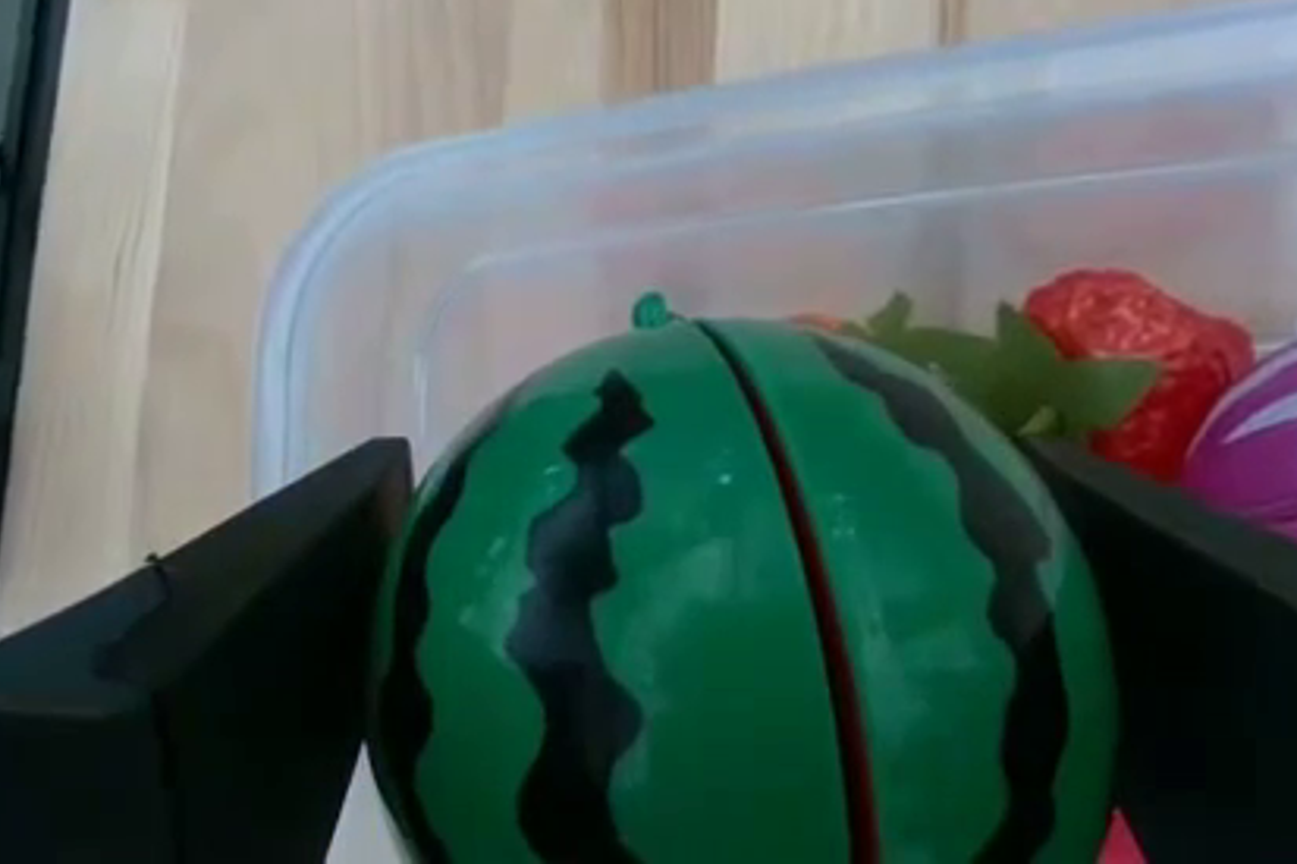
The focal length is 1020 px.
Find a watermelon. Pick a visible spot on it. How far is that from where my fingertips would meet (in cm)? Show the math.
Where the fingertips would meet: at (705, 476), depth ≈ 10.9 cm
Watermelon: at (739, 639), depth ≈ 6.4 cm
Ahead = object depth - fingertip depth = 6.4 - 10.9 = -4.5 cm
Right of the fingertips ≈ -0.2 cm
Down from the fingertips ≈ 0.3 cm
Total distance = √(ahead² + right² + down²) = √((-4.5)² + (-0.2)² + 0.3²) = 4.5 cm
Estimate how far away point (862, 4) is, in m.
0.19
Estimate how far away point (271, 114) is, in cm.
24.2
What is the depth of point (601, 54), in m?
0.21
